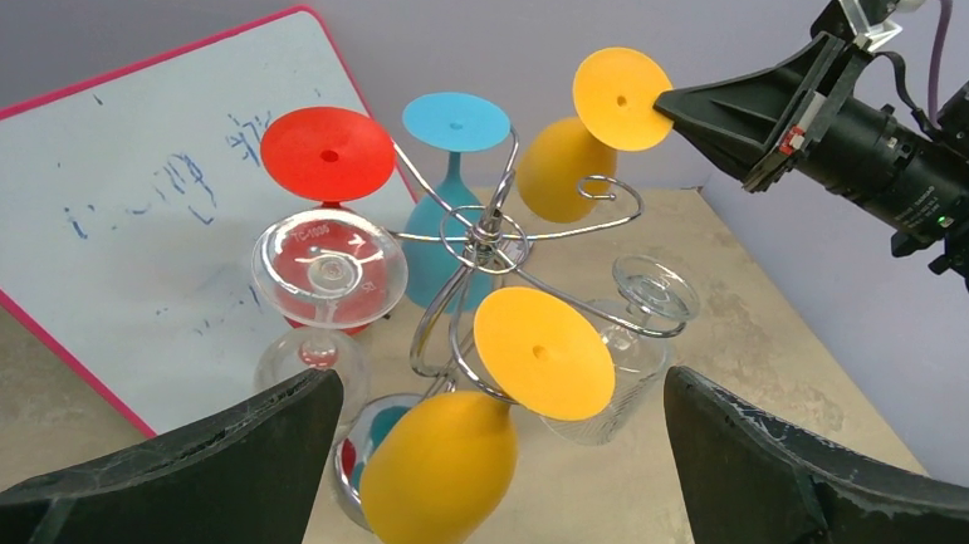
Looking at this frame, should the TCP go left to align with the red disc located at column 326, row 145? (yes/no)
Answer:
Yes
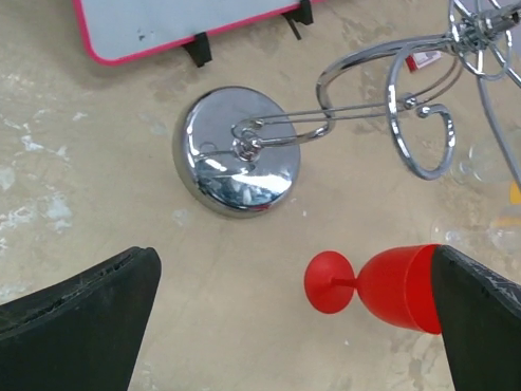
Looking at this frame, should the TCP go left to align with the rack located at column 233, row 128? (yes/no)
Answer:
Yes
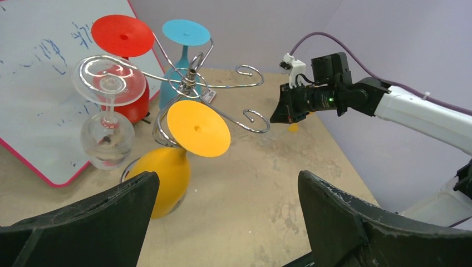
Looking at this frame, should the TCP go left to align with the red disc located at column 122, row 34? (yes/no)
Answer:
Yes
